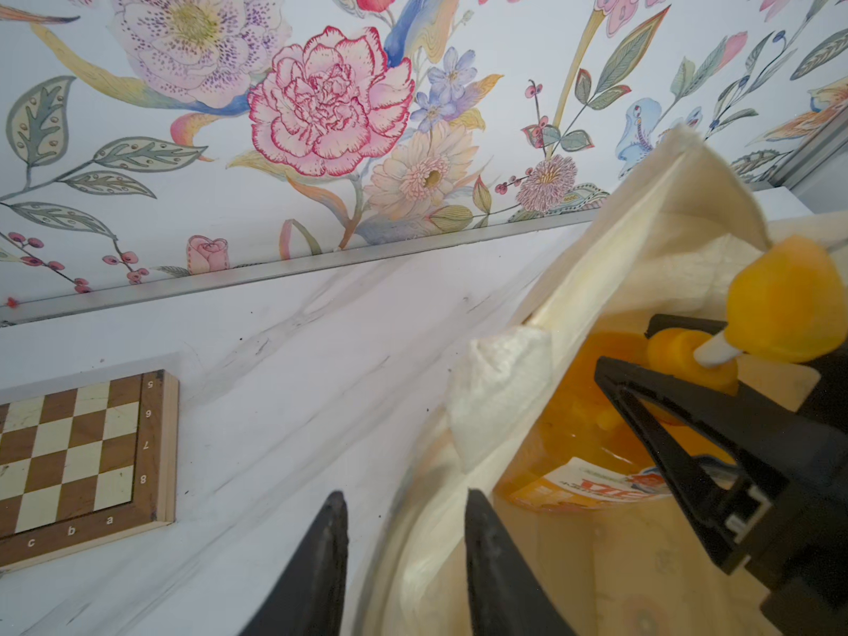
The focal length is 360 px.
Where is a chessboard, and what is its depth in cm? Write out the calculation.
Position in the image: (39, 478)
Endpoints: (20, 400), (55, 557)
Size in pixels = sqrt((55 - 20)^2 + (557 - 400)^2) = 161 px
Physical size: about 12.9 cm
Depth = focal length * physical size / size in pixels = 360 * 12.9 / 161 = 28.8 cm
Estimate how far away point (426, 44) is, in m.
0.310
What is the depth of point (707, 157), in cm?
11.6
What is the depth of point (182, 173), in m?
0.336
